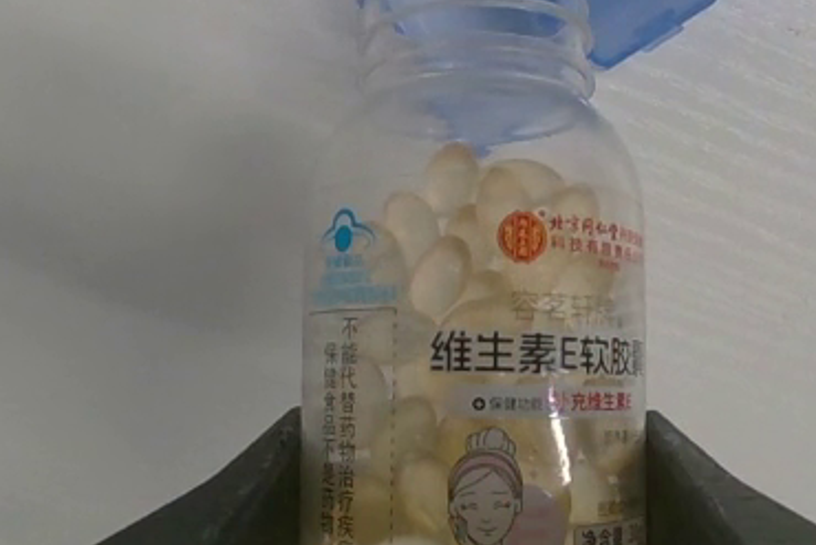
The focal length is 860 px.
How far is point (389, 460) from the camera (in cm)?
10.7
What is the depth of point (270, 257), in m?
0.189
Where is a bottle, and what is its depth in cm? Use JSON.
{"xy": [473, 261], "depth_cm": 10.8}
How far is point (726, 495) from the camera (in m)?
0.102
